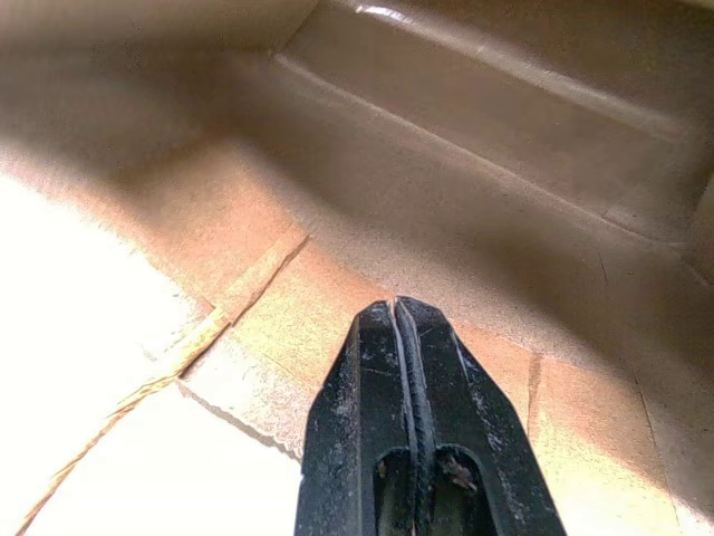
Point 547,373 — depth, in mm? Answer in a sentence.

From the lens, point 547,373 is about 122 millimeters away.

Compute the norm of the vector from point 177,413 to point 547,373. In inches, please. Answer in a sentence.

Between point 177,413 and point 547,373, the distance is 3.8 inches.

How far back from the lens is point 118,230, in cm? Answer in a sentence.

Point 118,230 lies at roughly 10.8 centimeters from the camera.

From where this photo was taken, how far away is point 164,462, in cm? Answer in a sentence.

Point 164,462 lies at roughly 8.1 centimeters from the camera.

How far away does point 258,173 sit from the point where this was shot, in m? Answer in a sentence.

In this image, the depth of point 258,173 is roughly 0.153 meters.

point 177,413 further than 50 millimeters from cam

yes

